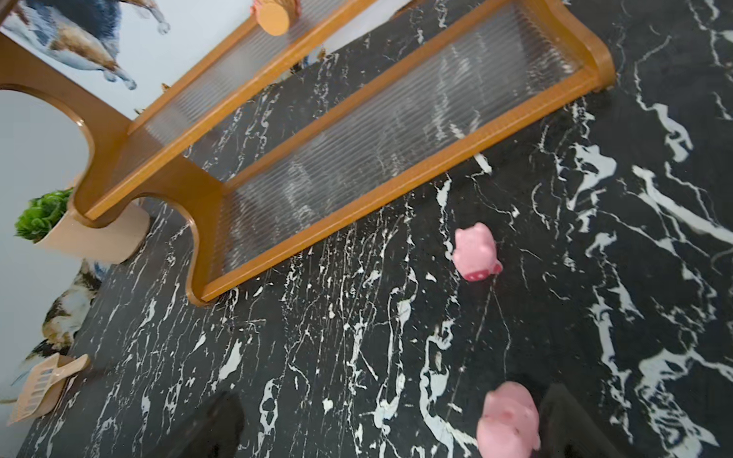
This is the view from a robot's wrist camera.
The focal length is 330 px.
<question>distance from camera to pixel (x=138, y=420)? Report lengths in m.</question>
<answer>0.445 m</answer>
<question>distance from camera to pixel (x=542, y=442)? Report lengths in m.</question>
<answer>0.197 m</answer>
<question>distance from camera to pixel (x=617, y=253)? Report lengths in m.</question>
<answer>0.212 m</answer>
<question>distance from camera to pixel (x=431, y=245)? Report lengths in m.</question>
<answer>0.301 m</answer>
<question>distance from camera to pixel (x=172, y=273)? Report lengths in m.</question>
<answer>0.559 m</answer>
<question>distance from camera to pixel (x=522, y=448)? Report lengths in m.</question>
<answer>0.176 m</answer>
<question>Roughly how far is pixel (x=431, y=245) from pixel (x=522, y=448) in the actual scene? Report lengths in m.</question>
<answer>0.161 m</answer>
